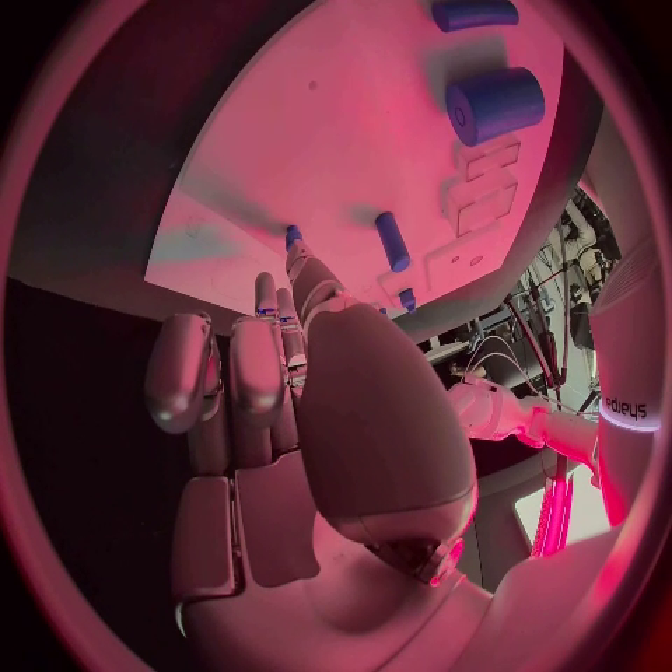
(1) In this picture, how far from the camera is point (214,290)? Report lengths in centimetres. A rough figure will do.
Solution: About 18 centimetres.
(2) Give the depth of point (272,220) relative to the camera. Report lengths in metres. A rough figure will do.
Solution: About 0.13 metres.
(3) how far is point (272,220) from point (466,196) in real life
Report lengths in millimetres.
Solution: About 160 millimetres.
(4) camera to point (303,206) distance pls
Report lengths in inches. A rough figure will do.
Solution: About 5 inches.
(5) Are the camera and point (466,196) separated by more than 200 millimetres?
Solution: No.
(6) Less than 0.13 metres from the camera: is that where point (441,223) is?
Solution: No.
